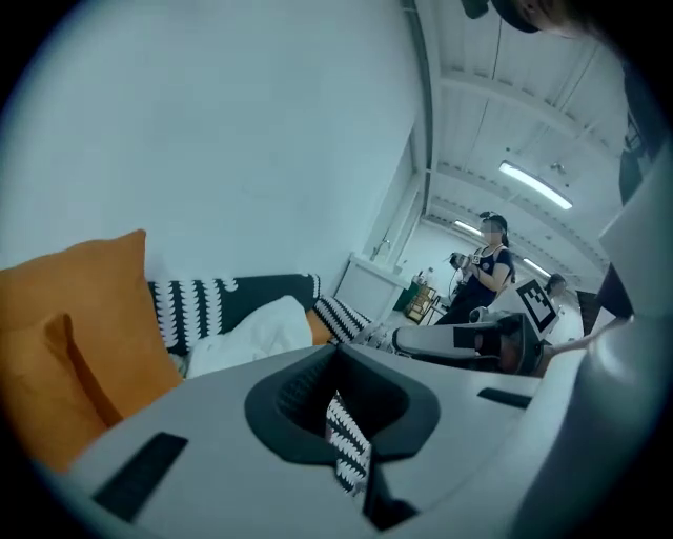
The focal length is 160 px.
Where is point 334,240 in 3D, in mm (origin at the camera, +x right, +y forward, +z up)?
(3, 991, 166)

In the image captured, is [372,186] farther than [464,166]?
No

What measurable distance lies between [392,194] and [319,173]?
2.007 metres

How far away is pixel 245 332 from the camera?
45.1 centimetres

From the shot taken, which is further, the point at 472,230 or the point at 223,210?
the point at 472,230

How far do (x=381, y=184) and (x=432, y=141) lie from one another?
1.595 meters

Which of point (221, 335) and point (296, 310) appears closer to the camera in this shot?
point (221, 335)

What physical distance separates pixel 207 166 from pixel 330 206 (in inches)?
23.24

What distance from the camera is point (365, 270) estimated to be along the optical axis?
1253 millimetres

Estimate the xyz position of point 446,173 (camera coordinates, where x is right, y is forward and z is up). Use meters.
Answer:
(2.086, 2.363, 1.752)

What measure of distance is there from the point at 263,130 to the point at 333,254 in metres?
0.803

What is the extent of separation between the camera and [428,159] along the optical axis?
2265 mm

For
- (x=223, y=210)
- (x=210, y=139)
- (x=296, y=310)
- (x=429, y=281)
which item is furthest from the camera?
(x=429, y=281)

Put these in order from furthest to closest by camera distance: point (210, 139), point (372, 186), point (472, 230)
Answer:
point (472, 230) → point (372, 186) → point (210, 139)

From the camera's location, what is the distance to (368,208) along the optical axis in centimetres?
121.7

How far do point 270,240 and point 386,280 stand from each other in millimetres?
898

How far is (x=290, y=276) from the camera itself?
0.727 m

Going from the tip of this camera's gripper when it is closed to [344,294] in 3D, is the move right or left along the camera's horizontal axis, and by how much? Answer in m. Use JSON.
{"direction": "right", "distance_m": 0.077}

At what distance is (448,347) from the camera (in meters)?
0.105

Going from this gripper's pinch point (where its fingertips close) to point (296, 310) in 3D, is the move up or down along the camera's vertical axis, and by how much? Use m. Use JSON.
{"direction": "down", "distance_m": 0.127}

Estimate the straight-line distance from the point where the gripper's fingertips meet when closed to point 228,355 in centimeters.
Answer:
47.4

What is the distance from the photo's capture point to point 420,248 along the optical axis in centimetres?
457.2

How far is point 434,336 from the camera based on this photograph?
117 millimetres

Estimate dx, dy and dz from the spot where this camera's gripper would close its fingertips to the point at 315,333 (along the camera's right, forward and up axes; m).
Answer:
(-0.095, 0.606, -0.259)

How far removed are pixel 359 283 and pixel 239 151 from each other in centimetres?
114.6

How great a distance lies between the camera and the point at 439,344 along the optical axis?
110 millimetres

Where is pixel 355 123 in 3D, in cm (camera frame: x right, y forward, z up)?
(10.7, 63.5, 71.7)
